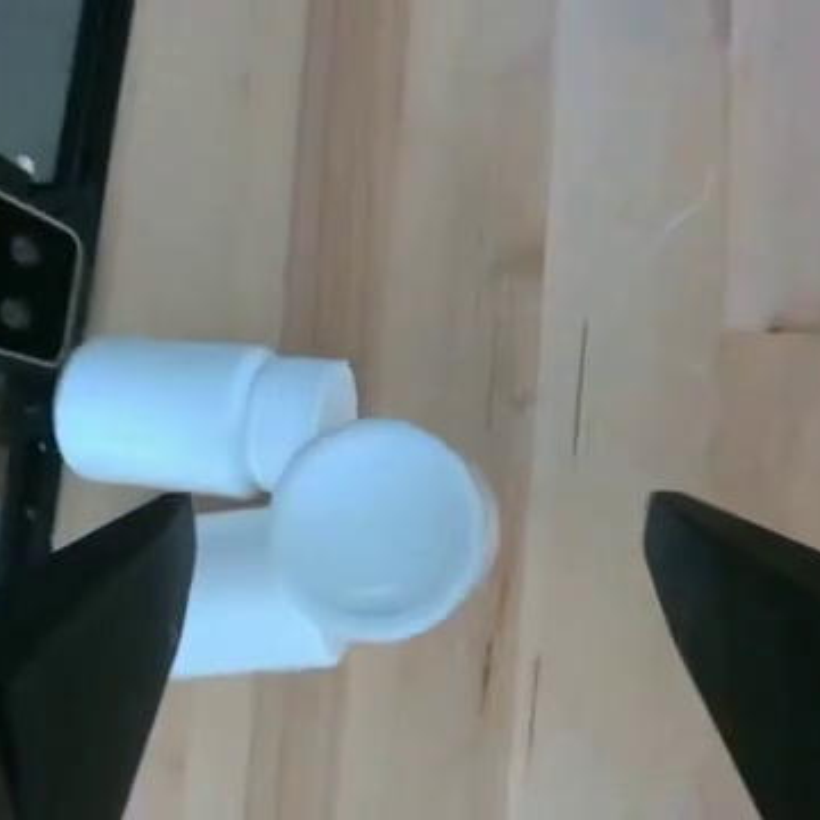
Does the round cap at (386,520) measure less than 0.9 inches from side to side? No
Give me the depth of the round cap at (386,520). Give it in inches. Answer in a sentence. Relative to the camera, the round cap at (386,520) sits at a depth of 5.2 inches.
